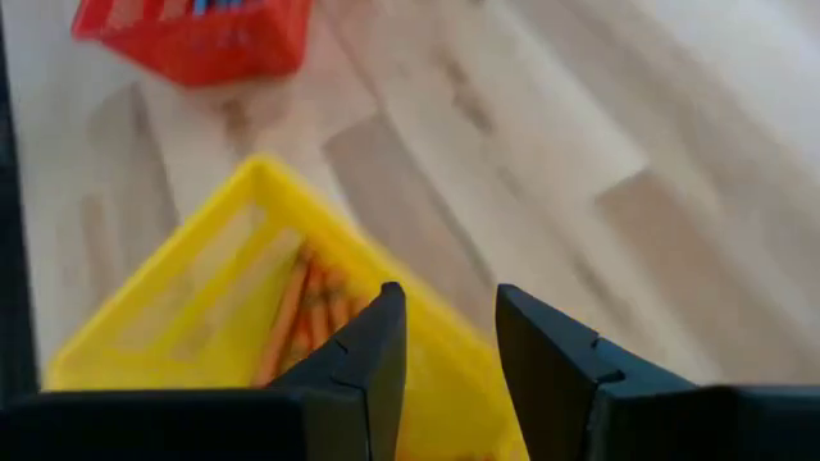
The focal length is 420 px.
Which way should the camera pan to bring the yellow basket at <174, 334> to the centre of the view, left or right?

Left.

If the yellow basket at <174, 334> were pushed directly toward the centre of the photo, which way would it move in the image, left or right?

Right.

